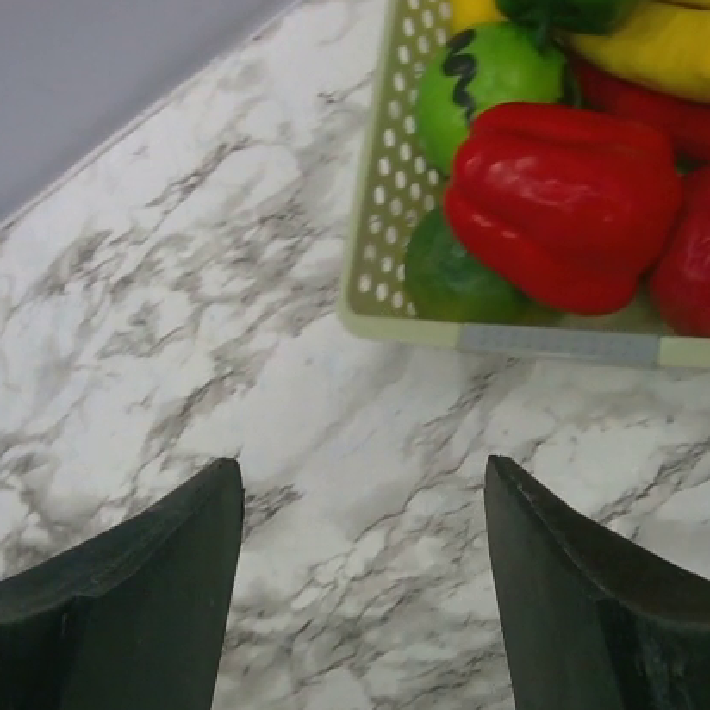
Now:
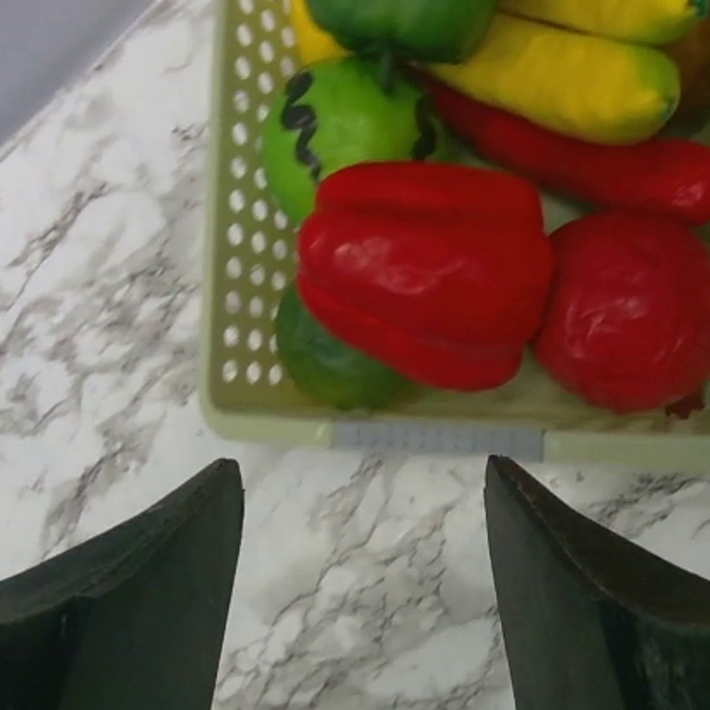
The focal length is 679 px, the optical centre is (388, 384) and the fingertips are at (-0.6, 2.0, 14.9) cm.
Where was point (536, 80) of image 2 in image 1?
[677, 47]
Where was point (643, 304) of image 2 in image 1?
out of view
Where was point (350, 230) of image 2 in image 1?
[503, 152]
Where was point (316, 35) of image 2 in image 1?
[476, 3]
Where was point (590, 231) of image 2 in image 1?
out of view
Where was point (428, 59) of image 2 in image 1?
[576, 29]
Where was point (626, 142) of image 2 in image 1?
out of view
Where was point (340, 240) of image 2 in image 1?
[494, 159]
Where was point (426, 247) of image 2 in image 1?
[570, 169]
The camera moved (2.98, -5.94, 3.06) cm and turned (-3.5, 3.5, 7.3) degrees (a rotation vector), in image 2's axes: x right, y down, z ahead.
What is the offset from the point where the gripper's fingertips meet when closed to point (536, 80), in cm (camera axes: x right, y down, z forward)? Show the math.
Same point in image 1: (677, 47)
Lens distortion: small
With the camera's turn undone = (677, 47) rotated by (3.5, -3.5, -7.3) degrees = (590, -30)
Disparity in y = -30 - 80 = -110 px
Pixels from centre = -30 - 384 = -414 px
Depth = (focal length · move down - pixels from centre · move ahead) / disparity = (679 · (-5.94) - (-414) · 3.06) / (-110) = (-4033.26 - (-1266.84)) / (-110) = -2766.42 / (-110) = 25.1 cm
Right of the camera ≈ 5.5 cm
Down from the camera ≈ -11.4 cm
From the fingertips = (right, down, depth) - fingertips = (5.5, -11.4, 25.1) - (-0.6, 2.0, 14.9) = (6.1, -13.4, 10.2) cm
Between the fingers? no
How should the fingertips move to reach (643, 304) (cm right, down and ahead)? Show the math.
Same point in image 1: out of view, so can't triangulate
Depth ≈ 21.9 cm
Right of the camera = (x - centre x) · depth / focal length = (643 - 388) · 21.9 / 679 = 8.2 cm
Down from the camera = (y - centre y) · depth / focal length = (304 - 384) · 21.9 / 679 = -2.6 cm
From the fingertips = (right, down, depth) - fingertips = (8.2, -2.6, 21.9) - (-0.6, 2.0, 14.9) = (8.8, -4.6, 7.0) cm
Between the fingers? no
